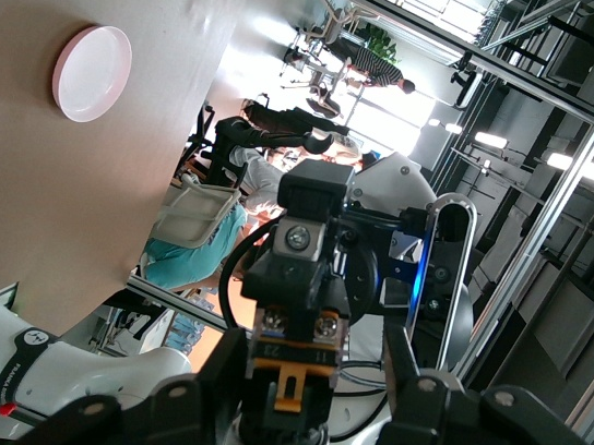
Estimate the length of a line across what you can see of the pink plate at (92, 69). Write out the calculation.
True size ≈ 17.6 cm
Edge pixels: (68, 118), (114, 27)
Size in pixels = sqrt((114 - 68)^2 + (118 - 27)^2) = 102 px
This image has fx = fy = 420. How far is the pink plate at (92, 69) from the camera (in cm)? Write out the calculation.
Distance = focal length * true size / size in pixels = 420 * 17.6 / 102 = 72.5 cm
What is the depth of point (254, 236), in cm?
23.7
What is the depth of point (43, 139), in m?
0.71
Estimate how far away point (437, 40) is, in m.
1.31
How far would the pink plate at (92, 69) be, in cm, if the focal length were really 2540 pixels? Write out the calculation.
Distance = focal length * true size / size in pixels = 2540 * 17.6 / 102 = 438.3 cm
